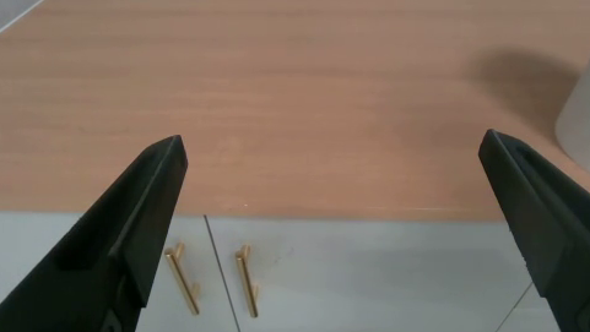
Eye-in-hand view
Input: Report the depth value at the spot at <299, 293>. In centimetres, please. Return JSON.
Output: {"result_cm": 55.6}
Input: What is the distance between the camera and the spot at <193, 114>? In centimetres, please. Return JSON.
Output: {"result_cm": 51.2}
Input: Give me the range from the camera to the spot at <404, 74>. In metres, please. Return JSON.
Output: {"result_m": 0.571}
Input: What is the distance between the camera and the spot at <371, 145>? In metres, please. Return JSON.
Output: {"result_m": 0.459}
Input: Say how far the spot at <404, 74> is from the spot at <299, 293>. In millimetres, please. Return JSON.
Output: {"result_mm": 345}
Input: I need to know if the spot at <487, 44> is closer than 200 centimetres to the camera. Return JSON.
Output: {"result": true}
